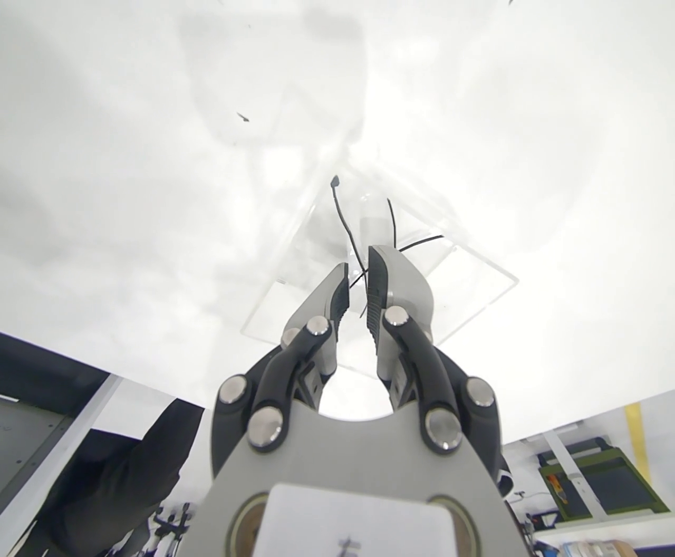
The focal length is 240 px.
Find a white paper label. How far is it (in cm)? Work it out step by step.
Pixel: (303, 521)
Opposite edges: (262, 520), (452, 520)
Span in pixels = 452 - 262 = 190 px
True span ≈ 3.6 cm
Distance = focal length · true span / span in pixels = 240 · 3.6 / 190 = 4.5 cm
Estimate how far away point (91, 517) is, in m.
0.58
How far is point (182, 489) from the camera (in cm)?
255.7
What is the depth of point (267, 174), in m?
0.12
